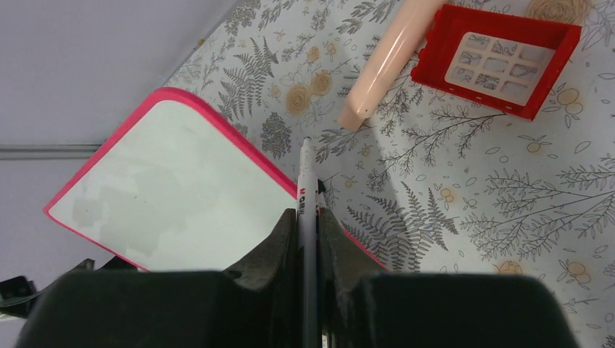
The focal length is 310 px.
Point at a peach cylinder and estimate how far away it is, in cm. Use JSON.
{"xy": [381, 61], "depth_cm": 29.4}
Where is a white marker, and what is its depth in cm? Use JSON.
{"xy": [307, 182], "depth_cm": 14.5}
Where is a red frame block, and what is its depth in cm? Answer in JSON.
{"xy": [496, 59], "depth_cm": 25.8}
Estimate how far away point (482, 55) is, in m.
0.264
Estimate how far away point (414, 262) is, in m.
0.316
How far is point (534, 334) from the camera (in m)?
0.030
